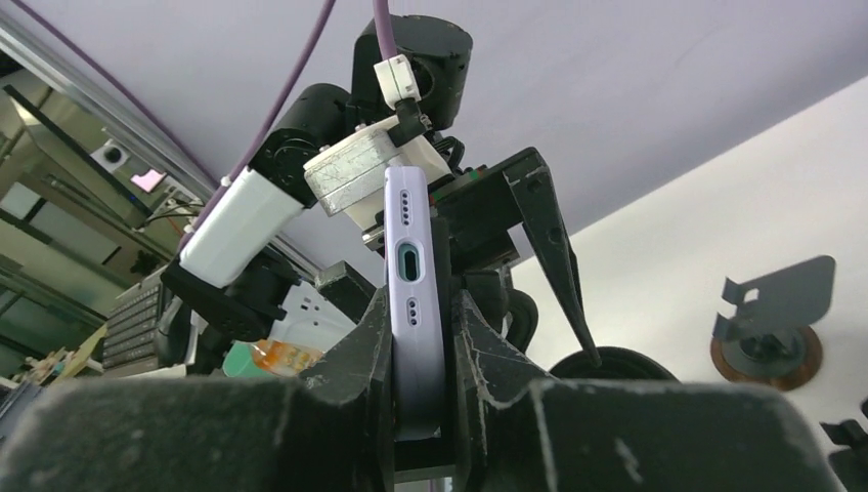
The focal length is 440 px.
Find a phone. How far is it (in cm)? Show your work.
Pixel: (410, 276)
Opposite edges: (406, 166), (422, 437)
Apparent span = √((422 − 406)² + (437 − 166)²) = 271 px
Physical span ≈ 6.9 cm
Depth = focal length × physical span ÷ apparent span = 440 × 6.9 ÷ 271 = 11.2 cm
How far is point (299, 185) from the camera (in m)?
0.335
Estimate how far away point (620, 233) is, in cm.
68.4
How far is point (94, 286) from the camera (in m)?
4.628
